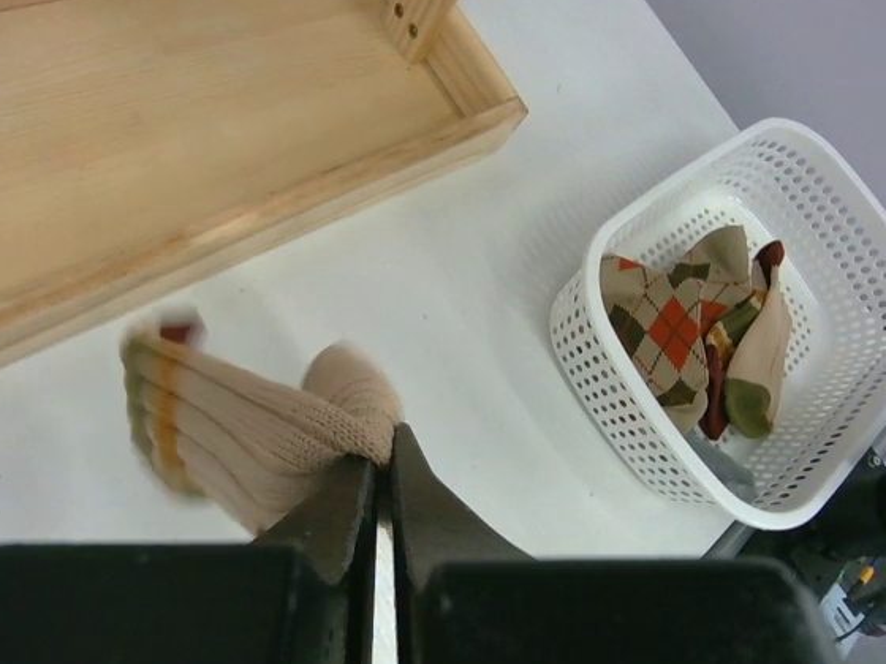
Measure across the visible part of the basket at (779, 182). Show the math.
Actual size ≈ 24.2 cm
Edges: (649, 191), (851, 469)
Size in pixels = √((851 − 649)² + (469 − 191)²) = 344 px
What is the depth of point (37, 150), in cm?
38.4
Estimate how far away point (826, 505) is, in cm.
49.1
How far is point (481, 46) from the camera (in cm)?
47.9
